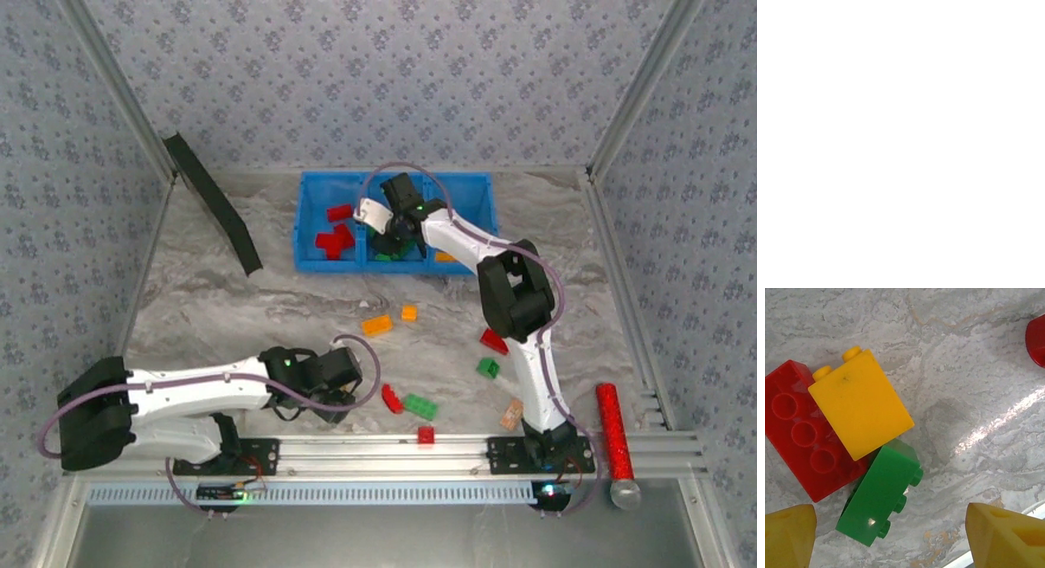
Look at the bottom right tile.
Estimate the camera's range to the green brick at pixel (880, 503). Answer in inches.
I'd say 4.2 in.
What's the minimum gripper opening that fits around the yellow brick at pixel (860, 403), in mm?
That'd be about 31 mm.
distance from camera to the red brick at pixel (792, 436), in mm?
112 mm or so.
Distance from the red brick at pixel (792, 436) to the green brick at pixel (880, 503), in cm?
~5.3 cm
